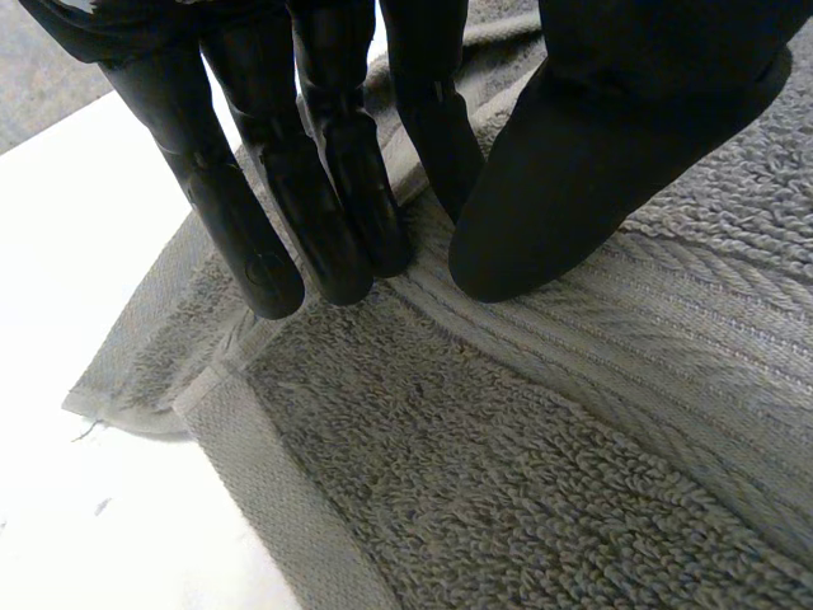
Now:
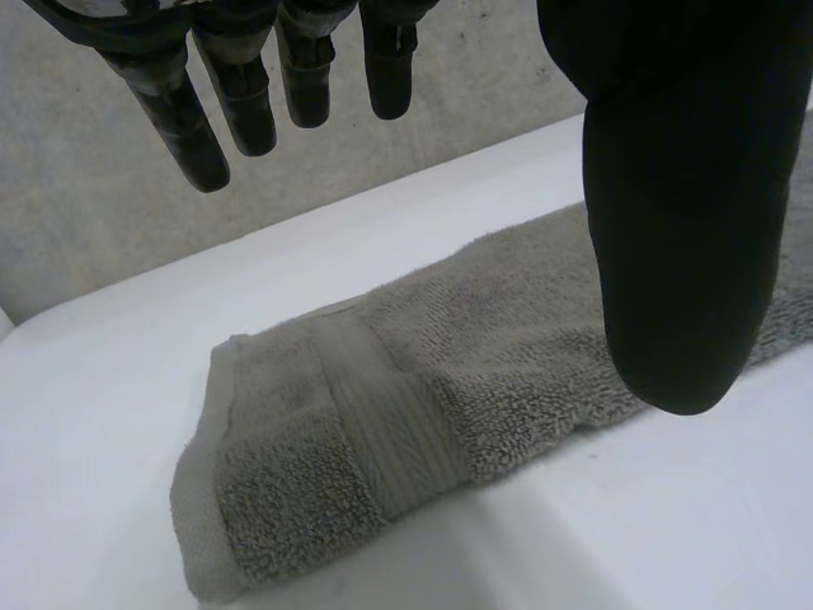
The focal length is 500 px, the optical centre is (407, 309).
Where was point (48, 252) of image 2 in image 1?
out of view
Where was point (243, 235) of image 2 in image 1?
[68, 116]
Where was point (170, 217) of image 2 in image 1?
out of view
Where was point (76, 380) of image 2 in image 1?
out of view
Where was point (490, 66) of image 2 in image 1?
out of view
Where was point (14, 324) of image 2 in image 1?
out of view
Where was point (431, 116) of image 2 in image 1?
out of view
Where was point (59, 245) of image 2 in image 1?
out of view
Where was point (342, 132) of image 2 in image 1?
out of view
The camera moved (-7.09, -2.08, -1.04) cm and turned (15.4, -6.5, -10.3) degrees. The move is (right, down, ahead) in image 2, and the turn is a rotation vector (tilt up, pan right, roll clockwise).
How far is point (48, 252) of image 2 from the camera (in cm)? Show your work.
Same point in image 1: out of view, so can't triangulate
Depth ≈ 60.6 cm
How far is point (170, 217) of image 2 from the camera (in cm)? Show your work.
Same point in image 1: out of view, so can't triangulate
Depth ≈ 63.5 cm
